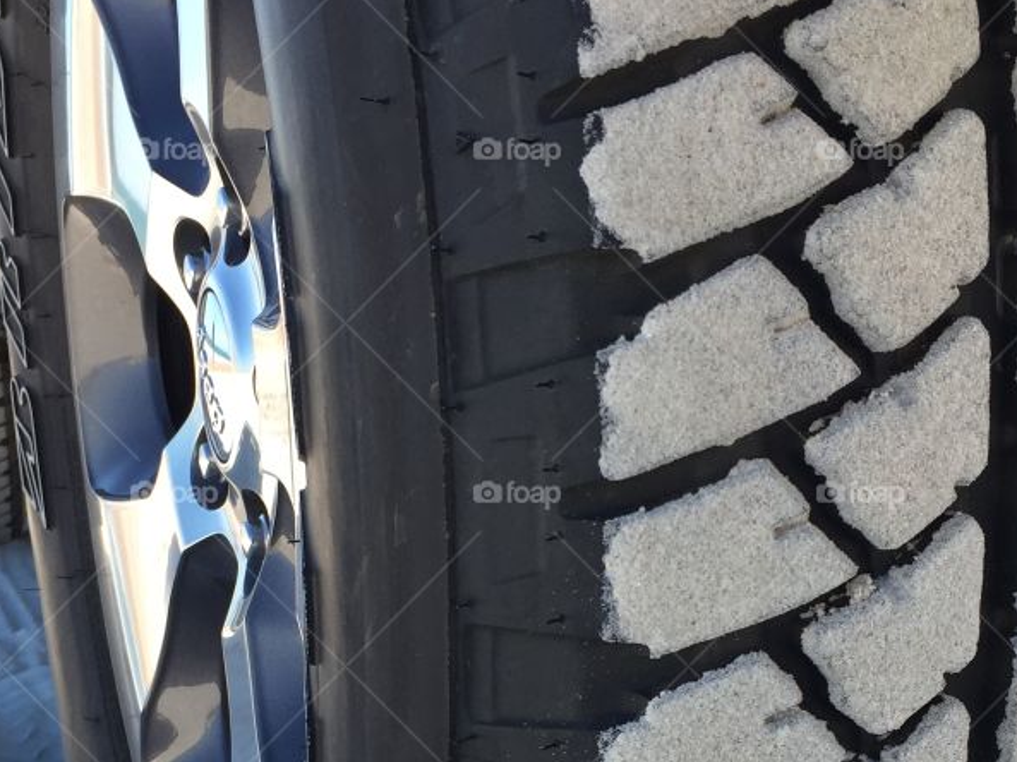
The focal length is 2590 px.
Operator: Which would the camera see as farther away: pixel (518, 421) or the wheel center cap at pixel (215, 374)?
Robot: wheel center cap at pixel (215, 374)
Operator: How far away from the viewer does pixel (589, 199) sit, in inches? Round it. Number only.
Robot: 23
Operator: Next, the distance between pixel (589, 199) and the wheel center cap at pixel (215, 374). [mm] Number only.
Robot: 254
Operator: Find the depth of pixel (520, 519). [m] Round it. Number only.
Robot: 0.62
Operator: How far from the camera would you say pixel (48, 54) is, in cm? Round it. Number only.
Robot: 90
